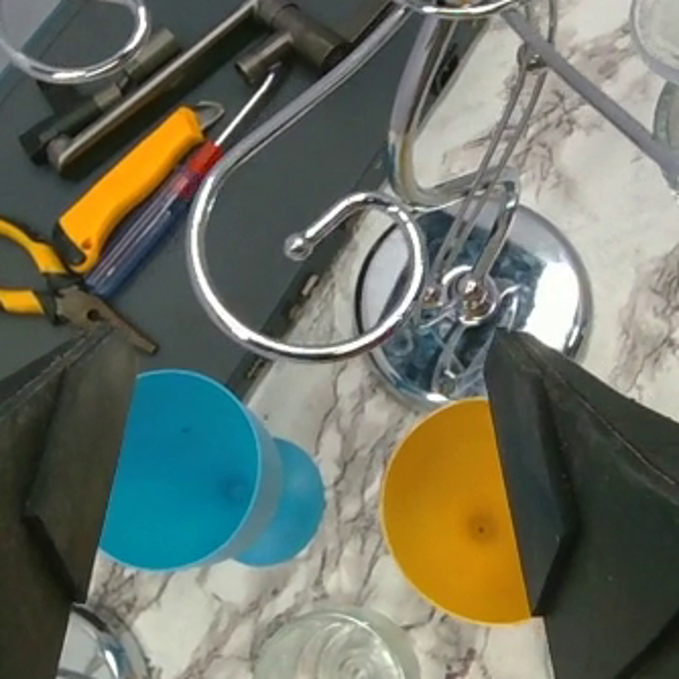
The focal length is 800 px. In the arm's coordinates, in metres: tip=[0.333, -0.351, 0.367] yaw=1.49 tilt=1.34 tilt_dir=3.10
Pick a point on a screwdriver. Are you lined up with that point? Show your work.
Screwdriver: pixel (141, 236)
Going straight down, the gripper lands at: (401, 506)
Error right in the image ≈ -0.165 m
Error up in the image ≈ 0.178 m
Image right, in the arm's axes = (cos(yaw), sin(yaw)) = (cos(1.49), sin(1.49)) = (0.081, 0.997)
Image up, in the arm's axes = (-sin(yaw), cos(yaw)) = (-0.997, 0.081)
Move = error right · image right + error up · image up = -0.165 · (0.081, 0.997) + 0.178 · (-0.997, 0.081) = (-0.191, -0.150) m
New position = tip + move = (0.333, -0.351) + (-0.191, -0.150) = (0.142, -0.501) m
Length of the move = √((-0.191)² + (-0.150)²) = 0.243 m
Lined up (within 0.02 m)? 0.243 ≥ 0.02, so no
